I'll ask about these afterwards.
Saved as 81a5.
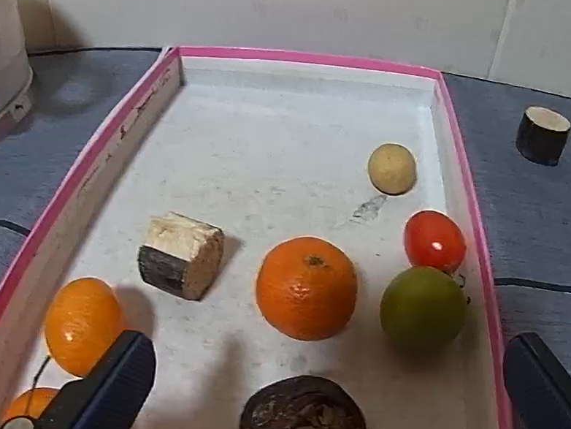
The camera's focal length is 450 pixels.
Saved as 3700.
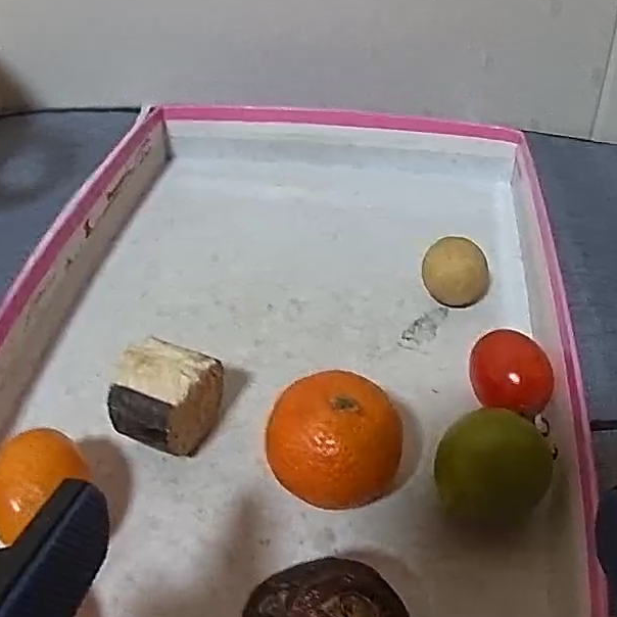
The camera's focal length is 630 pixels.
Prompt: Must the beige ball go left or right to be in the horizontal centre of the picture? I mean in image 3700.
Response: left

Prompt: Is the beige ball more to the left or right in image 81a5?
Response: right

